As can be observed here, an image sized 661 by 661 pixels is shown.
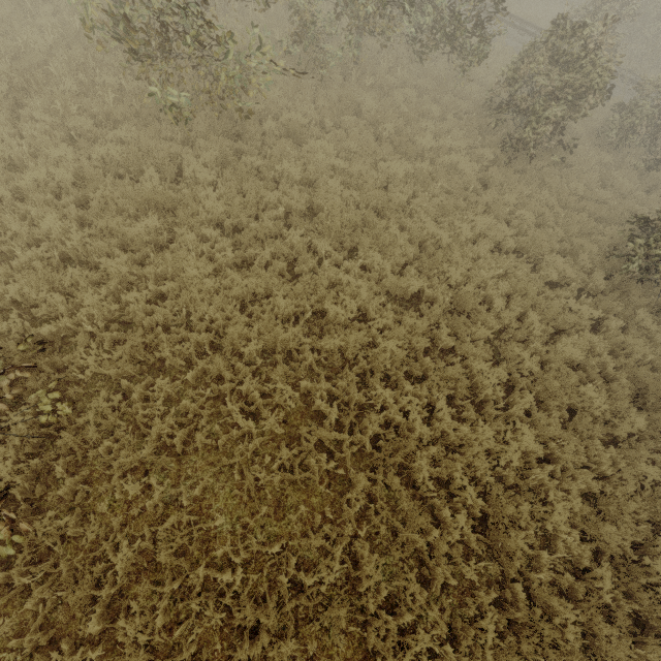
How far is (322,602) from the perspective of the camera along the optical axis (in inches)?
176

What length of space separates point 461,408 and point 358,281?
130 inches

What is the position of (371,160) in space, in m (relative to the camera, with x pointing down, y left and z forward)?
(-4.75, -1.14, 9.24)

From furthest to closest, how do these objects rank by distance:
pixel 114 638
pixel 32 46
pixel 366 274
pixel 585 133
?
pixel 585 133
pixel 32 46
pixel 366 274
pixel 114 638

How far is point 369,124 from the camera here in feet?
34.2

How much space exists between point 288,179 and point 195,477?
7.00 meters

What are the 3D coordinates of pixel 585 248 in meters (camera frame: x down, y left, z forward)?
(-2.37, -7.36, 9.55)

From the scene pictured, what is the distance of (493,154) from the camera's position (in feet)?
36.2

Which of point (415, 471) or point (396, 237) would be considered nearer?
point (415, 471)

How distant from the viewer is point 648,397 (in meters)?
7.32

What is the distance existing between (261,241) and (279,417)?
4165 millimetres

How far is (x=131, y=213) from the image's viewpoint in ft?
22.4

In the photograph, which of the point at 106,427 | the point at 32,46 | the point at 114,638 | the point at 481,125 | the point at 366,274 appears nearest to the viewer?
the point at 114,638

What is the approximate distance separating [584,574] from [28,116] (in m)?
14.5

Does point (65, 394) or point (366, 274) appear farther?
point (366, 274)

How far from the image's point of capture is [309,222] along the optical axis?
8234 mm

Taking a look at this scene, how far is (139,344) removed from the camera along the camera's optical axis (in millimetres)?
5480

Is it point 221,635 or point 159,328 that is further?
point 159,328

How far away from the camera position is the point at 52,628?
3.95 metres

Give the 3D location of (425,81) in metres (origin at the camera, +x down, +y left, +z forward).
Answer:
(-9.42, -3.57, 12.48)

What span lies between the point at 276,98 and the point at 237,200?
4819mm

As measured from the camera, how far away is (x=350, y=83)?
1127 centimetres

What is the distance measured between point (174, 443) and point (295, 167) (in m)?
6.70
